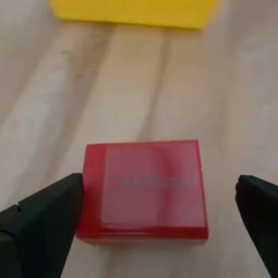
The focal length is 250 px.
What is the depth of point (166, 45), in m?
0.186
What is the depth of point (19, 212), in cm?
6.9
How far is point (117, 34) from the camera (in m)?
0.191
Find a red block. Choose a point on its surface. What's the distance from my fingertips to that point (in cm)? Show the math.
Where the fingertips would meet: at (158, 183), depth ≈ 10.9 cm
Red block: at (144, 189), depth ≈ 10.3 cm
Ahead = object depth - fingertip depth = 10.3 - 10.9 = -0.6 cm
Right of the fingertips ≈ -0.6 cm
Down from the fingertips ≈ 0.2 cm
Distance = √(ahead² + right² + down²) = √((-0.6)² + (-0.6)² + 0.2²) = 0.9 cm
